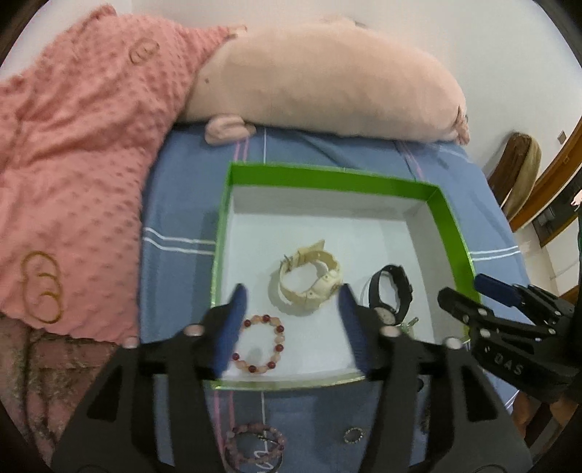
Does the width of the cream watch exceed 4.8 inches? Nope
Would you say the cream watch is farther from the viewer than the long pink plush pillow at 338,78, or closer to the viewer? Closer
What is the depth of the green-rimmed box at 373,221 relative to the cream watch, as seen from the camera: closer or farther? Farther
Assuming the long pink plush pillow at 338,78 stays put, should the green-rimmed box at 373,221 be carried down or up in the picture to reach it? Up
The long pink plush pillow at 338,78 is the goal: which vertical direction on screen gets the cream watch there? Up
